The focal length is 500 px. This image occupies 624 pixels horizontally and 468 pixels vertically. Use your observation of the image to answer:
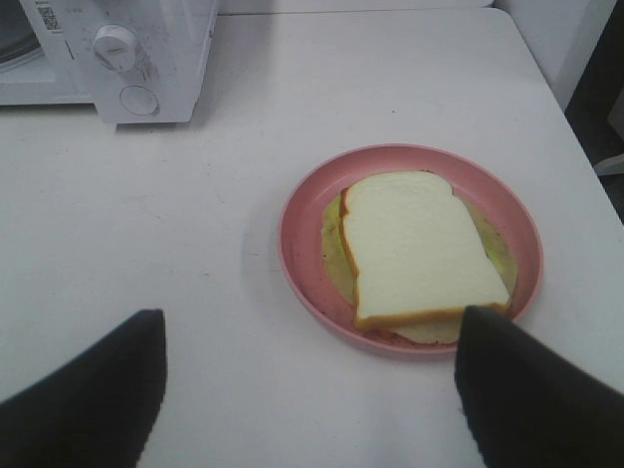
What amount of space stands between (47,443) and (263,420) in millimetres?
294

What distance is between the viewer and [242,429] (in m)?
0.343

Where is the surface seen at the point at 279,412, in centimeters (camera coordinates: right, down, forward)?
(-2.3, 12.3, 34.9)

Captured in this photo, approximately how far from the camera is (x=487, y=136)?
0.519 meters

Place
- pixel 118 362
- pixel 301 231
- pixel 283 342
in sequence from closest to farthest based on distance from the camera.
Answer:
pixel 118 362
pixel 283 342
pixel 301 231

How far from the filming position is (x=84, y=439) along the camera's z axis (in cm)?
8.0

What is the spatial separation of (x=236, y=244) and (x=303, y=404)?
0.153 meters

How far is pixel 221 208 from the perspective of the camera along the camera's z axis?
18.34 inches

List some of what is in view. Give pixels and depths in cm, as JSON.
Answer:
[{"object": "sandwich", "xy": [420, 250], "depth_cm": 37.0}, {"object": "plate", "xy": [302, 254], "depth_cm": 42.6}]

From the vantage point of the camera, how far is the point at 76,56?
1.485ft

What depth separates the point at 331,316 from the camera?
389 millimetres

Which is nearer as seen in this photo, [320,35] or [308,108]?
[308,108]

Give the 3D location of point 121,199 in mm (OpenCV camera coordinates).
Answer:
(-182, -33, 476)

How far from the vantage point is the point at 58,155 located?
1.689 ft

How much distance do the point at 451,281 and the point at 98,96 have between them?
0.379 meters

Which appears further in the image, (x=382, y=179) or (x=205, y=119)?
(x=205, y=119)

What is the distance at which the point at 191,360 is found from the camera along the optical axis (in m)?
0.374

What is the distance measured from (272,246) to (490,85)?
334 millimetres
